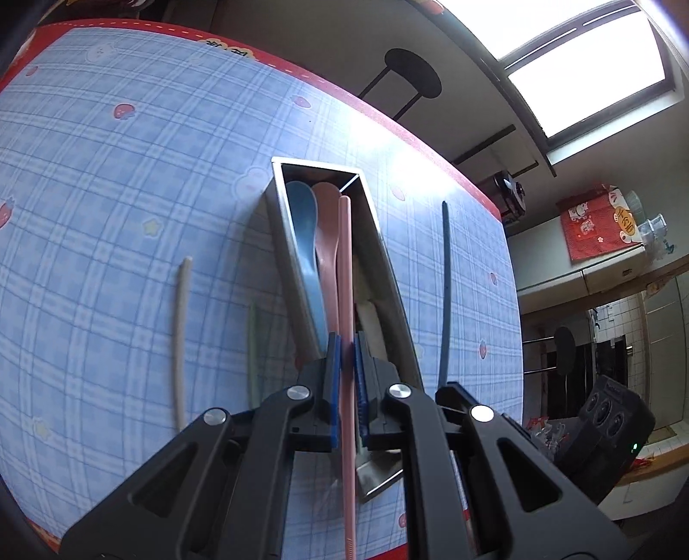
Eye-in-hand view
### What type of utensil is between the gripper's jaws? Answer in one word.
Chopstick

### Would you say the pink chopstick near [346, 267] is behind the pink spoon near [325, 228], depth-wise, from the camera's view?
No.

### What is the distance between the camera and the green chopstick near [252, 345]?
Roughly 18.4 centimetres.

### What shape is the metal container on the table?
It is a long, narrow rectangle.

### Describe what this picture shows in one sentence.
A black gripper holds a pink chopstick over a metal tray of spoons on a blue plaid tablecloth, with other chopsticks lying on either side.

### How far is the cream chopstick near [181, 336] from me, looking through this camera?
Roughly 15.7 centimetres.

